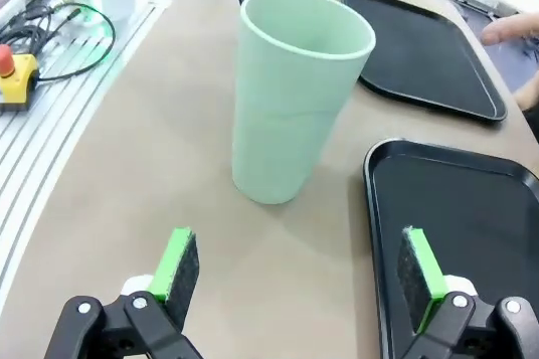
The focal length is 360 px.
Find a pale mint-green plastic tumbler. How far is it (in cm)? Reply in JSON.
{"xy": [313, 66], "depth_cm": 19.9}
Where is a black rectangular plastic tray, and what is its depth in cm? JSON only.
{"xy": [488, 217], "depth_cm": 35.0}
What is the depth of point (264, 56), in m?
0.20
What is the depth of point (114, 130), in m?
0.33
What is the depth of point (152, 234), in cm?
26.4
